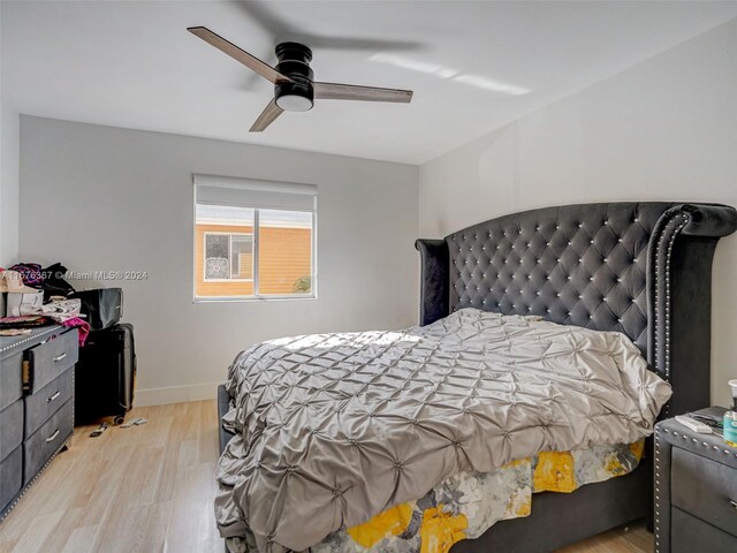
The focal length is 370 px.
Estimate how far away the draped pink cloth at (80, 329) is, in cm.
262.3
